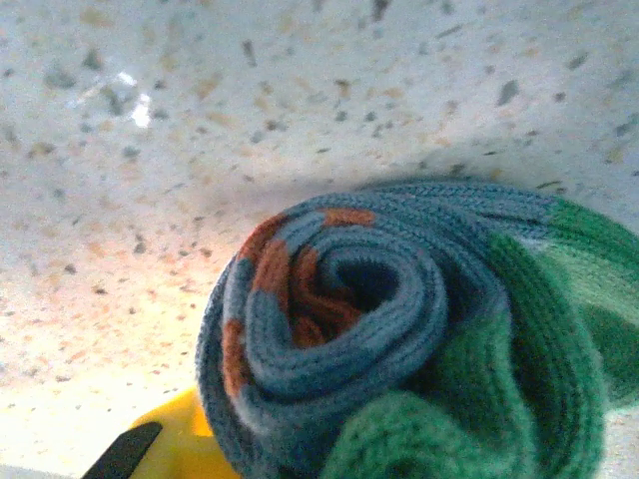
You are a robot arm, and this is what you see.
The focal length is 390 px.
Check: the point at (255, 54) nearer than 9 cm to camera? Return JSON.
Answer: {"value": true}
Looking at this photo, what's the depth of the point at (611, 239) in centimetres? Round it. Return JSON.
Answer: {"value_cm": 8}
Where along the depth axis is the point at (191, 127), counting from the camera in centimetres? Round it. Return JSON.
Answer: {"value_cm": 7}
What depth would a depth sensor at the camera report for the point at (63, 60) in centimetres? Round it. Return JSON.
Answer: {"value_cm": 6}
